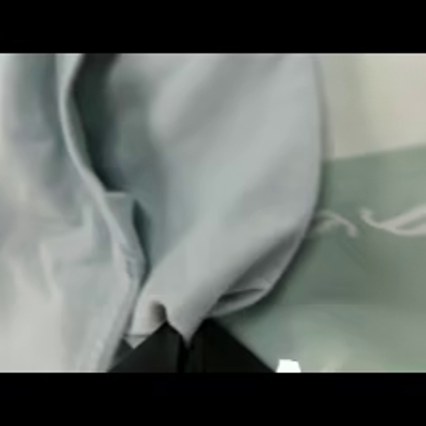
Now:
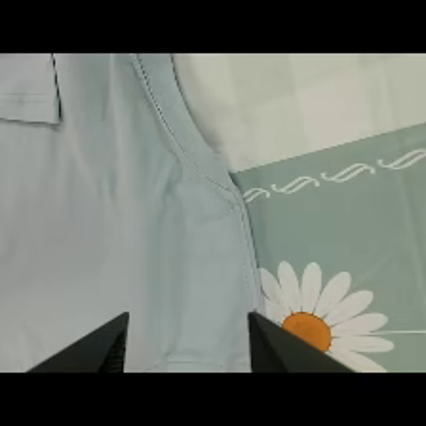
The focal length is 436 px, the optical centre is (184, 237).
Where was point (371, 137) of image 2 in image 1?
out of view
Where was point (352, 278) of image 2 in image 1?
out of view
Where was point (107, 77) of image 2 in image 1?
out of view
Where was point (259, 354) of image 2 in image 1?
on the gripper
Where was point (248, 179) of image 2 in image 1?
out of view
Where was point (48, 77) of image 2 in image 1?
out of view
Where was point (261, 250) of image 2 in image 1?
out of view
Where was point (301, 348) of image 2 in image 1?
on the gripper
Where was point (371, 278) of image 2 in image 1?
out of view
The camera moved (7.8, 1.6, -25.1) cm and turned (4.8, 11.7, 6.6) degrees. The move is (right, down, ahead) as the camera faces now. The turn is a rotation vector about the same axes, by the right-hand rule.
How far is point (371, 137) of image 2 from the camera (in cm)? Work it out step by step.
In image 1: out of view, so can't triangulate
Depth by eye ~ 27.3 cm
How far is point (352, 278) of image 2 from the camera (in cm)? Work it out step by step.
In image 1: out of view, so can't triangulate
Depth by eye ~ 30.2 cm
